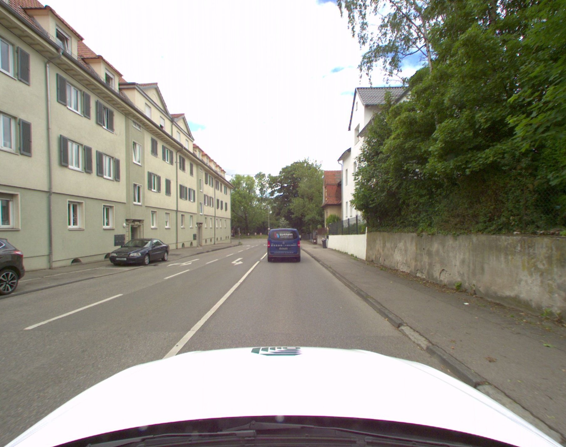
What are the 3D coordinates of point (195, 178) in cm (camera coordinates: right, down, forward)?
(-1045, -514, 3523)

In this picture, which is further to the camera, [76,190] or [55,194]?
[76,190]

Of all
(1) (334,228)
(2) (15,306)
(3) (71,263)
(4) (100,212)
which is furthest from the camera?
(1) (334,228)

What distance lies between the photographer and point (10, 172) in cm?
1120

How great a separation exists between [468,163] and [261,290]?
579cm

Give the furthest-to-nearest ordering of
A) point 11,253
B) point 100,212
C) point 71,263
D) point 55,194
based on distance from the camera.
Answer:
point 100,212, point 71,263, point 55,194, point 11,253

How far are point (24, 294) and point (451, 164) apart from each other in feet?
37.6

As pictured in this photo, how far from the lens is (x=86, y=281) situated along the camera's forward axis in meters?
10.5

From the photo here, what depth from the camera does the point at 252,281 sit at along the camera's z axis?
9.86 metres

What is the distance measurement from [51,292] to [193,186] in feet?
88.6

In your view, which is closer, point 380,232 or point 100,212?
point 380,232

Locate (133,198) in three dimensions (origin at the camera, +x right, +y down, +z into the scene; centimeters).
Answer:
(-1040, -166, 2046)

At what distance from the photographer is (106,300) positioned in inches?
281

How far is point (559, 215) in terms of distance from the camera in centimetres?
555

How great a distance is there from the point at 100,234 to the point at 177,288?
36.5ft

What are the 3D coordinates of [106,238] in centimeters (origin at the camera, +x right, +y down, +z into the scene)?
(-1055, 87, 1748)

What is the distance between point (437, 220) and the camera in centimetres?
889

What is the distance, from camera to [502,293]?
6.18 meters

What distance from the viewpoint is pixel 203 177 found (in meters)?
38.0

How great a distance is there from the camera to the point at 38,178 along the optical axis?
41.1 feet

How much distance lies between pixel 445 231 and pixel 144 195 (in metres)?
20.3

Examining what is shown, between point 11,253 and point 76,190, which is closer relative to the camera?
point 11,253

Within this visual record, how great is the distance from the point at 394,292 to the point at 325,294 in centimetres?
169
